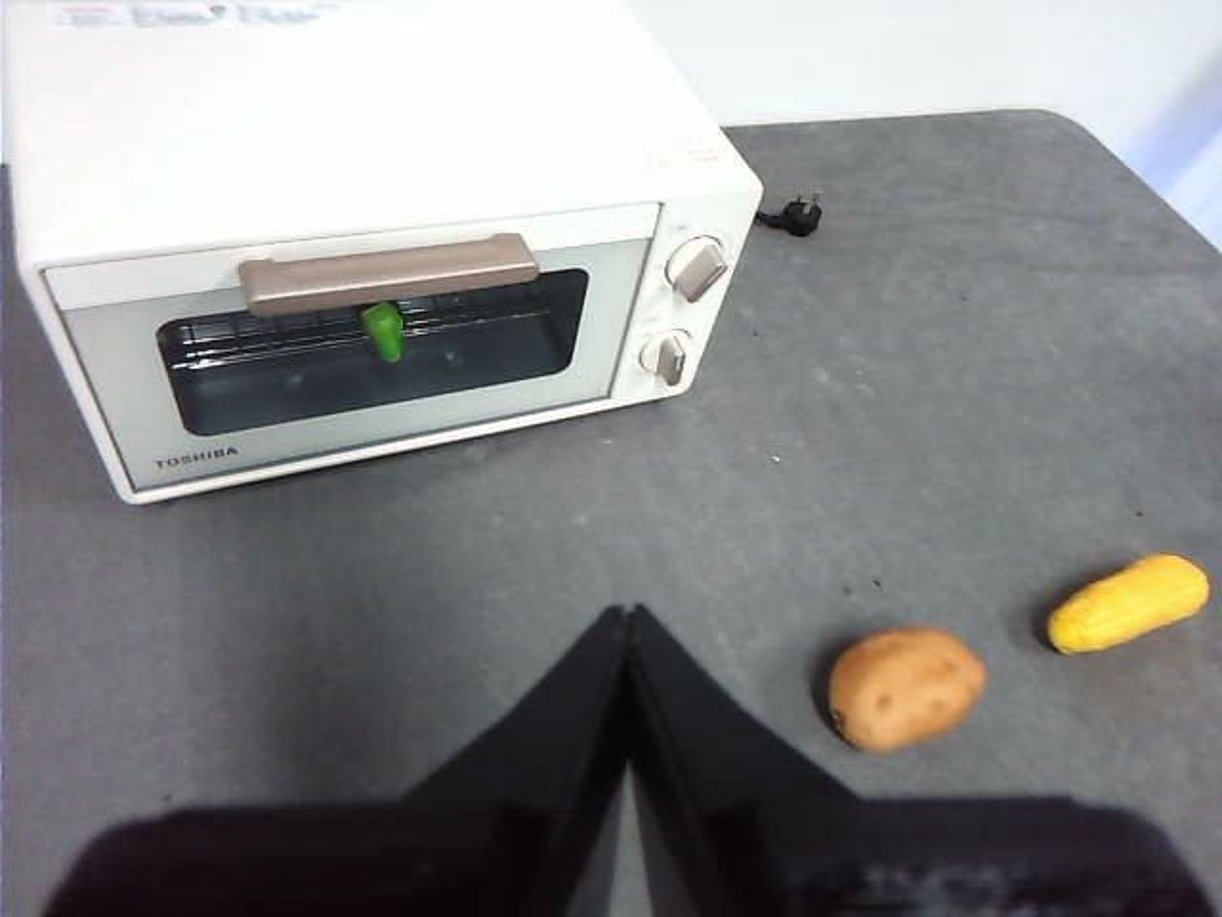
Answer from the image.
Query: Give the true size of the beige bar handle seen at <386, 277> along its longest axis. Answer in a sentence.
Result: The longest visible dimension of the beige bar handle seen at <386, 277> is 13.2 cm.
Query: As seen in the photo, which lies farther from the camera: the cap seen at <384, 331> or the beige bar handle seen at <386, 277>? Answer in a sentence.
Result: Of the cap seen at <384, 331> and the beige bar handle seen at <386, 277>, the camera is farther from the cap.
